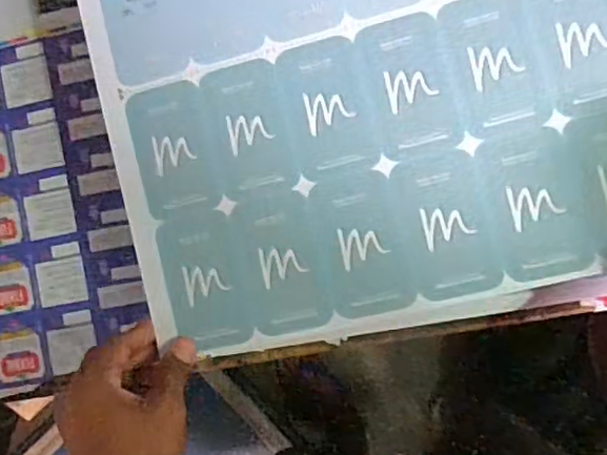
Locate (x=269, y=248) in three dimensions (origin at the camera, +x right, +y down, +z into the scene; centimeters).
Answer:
(-2.6, 1.5, 45.6)

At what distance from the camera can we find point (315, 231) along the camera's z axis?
1.490 ft

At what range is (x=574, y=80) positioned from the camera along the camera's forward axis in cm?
45.3

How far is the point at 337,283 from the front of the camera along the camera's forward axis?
0.452 meters

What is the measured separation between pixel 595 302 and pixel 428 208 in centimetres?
16.5

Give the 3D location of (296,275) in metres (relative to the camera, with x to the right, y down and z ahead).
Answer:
(-0.008, 0.033, 0.455)

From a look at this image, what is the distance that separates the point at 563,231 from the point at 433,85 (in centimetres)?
12.4

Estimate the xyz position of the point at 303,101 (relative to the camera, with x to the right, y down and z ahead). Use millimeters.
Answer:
(-3, -87, 456)

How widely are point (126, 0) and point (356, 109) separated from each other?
183mm

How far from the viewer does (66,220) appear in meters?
0.541

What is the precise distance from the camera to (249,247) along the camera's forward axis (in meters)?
0.455

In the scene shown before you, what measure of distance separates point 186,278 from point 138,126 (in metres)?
0.115

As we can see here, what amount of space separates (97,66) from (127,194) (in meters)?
0.097

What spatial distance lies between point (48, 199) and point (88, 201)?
0.122ft

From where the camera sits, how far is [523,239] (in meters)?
0.449

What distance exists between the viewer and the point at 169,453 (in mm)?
387

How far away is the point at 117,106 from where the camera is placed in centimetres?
45.8

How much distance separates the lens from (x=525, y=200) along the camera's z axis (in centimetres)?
45.1
